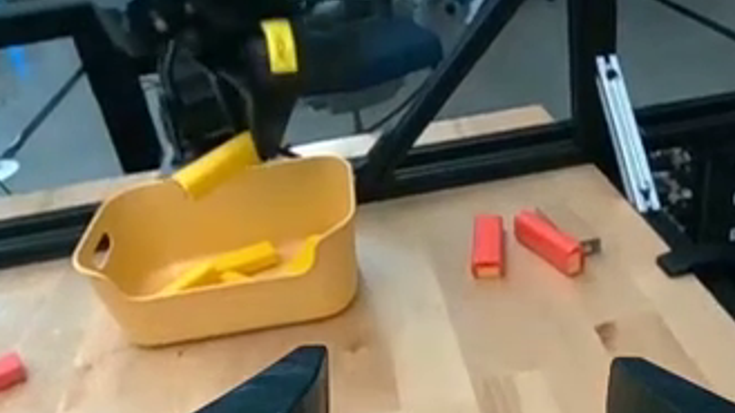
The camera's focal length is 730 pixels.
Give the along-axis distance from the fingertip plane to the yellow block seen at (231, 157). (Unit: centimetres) 37.1
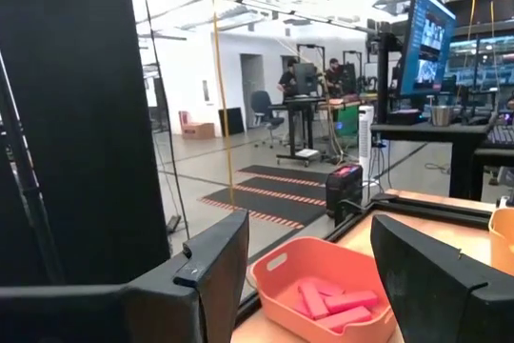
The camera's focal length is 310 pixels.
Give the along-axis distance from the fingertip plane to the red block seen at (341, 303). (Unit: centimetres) 26.0
